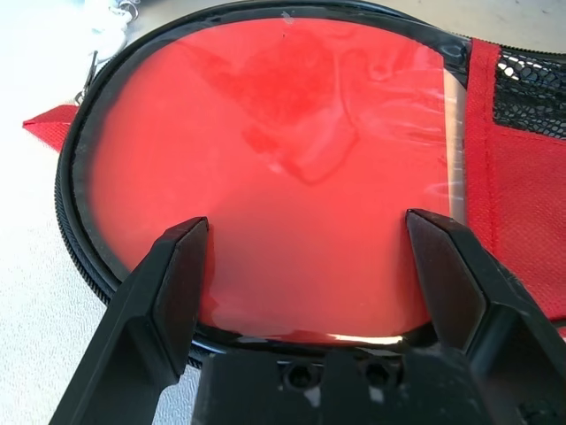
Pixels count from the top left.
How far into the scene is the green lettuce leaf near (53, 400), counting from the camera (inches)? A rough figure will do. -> No green lettuce leaf in this image
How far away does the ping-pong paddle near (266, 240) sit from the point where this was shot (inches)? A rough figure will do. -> 5
